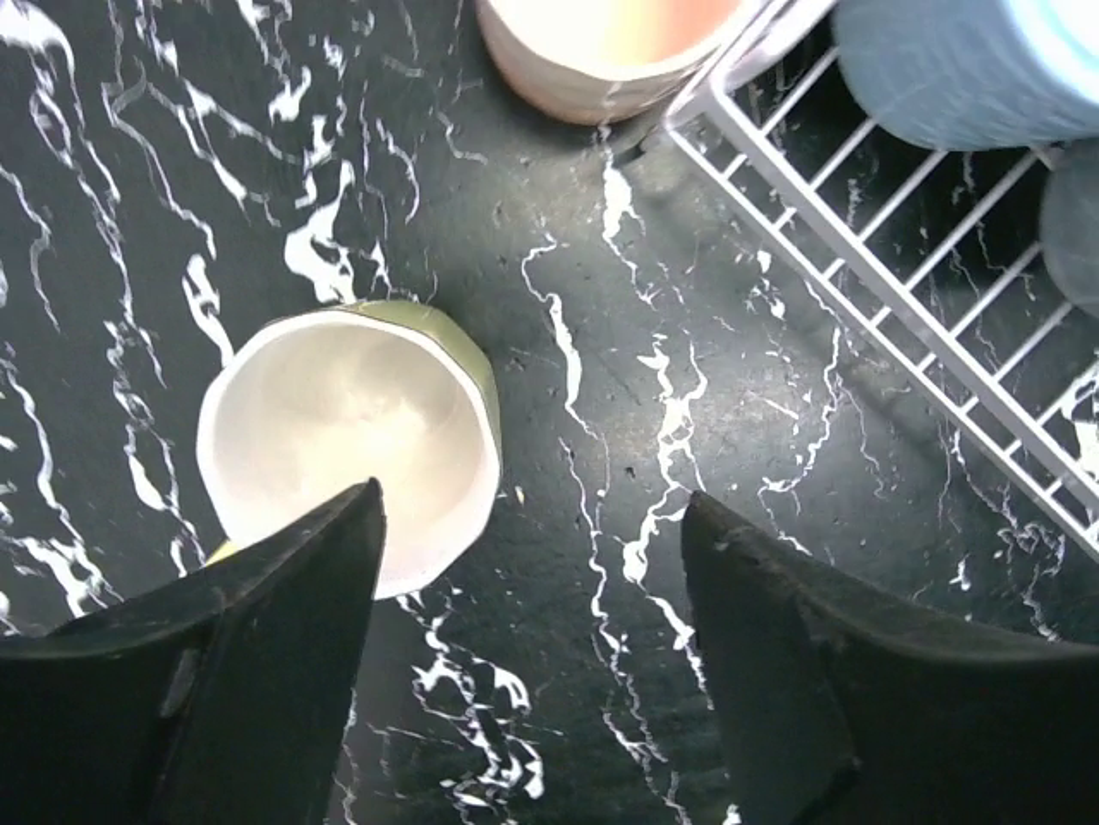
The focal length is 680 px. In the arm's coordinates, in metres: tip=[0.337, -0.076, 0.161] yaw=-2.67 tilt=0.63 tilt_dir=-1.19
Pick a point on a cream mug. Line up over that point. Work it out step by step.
Cream mug: pixel (340, 396)
Where the gripper would land: (514, 378)
Error right in the image ≈ -0.072 m
Error up in the image ≈ -0.005 m
Image right, in the arm's axes = (cos(yaw), sin(yaw)) = (cos(-2.67), sin(-2.67)) = (-0.891, -0.454)
Image up, in the arm's axes = (-sin(yaw), cos(yaw)) = (0.454, -0.891)
Move = error right · image right + error up · image up = -0.072 · (-0.891, -0.454) + (-0.005) · (0.454, -0.891) = (0.062, 0.037) m
Goal = tip + move = (0.337, -0.076) + (0.062, 0.037) = (0.399, -0.039) m
Distance to move = √(0.062² + 0.037²) = 0.072 m
Lined up already (within 0.02 m)? 0.072 ≥ 0.02, so no
